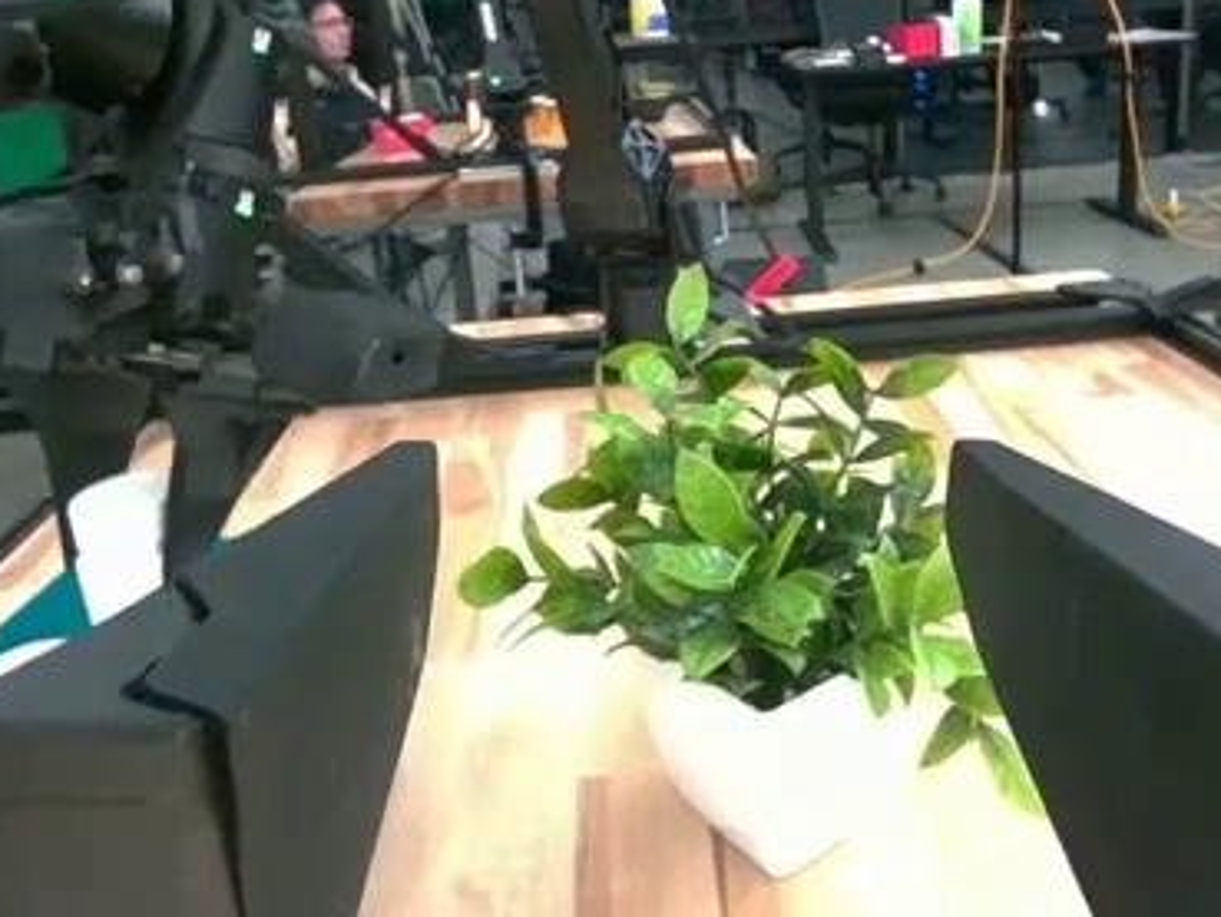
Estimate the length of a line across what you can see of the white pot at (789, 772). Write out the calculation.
Real size ≈ 8.2 cm
Edge pixels: (666, 768), (911, 782)
Size in pixels = √((911 − 666)² + (782 − 768)²) = 245 px
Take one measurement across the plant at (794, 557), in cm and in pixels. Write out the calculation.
Real size ≈ 10.9 cm
Edge pixels: (744, 701), (861, 370)
Size in pixels = √((861 − 744)² + (701 − 370)²) = 351 px
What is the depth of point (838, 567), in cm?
30.7
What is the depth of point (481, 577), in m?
0.338
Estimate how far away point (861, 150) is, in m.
4.419
